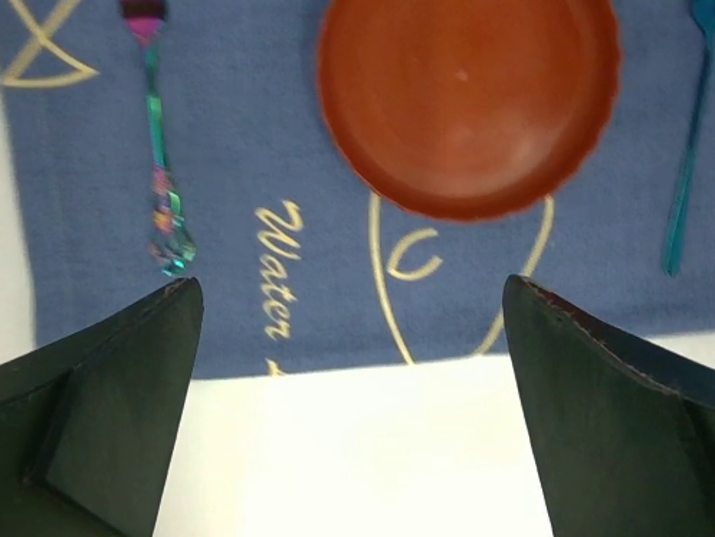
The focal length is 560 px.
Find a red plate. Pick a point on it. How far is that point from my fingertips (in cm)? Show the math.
Where the fingertips would meet: pixel (350, 292), depth ≈ 14.9 cm
Red plate: pixel (472, 52), depth ≈ 33.0 cm
Forward = object depth − fingertip depth = 33.0 − 14.9 = 18.1 cm
Right of the fingertips ≈ 7.3 cm
Down from the fingertips ≈ -11.7 cm
Straight-line distance = √(forward² + right² + down²) = √(18.1² + 7.3² + (-11.7)²) = 22.8 cm
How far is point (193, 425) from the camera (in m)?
0.360
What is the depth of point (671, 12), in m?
0.338
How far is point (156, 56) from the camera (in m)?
0.314
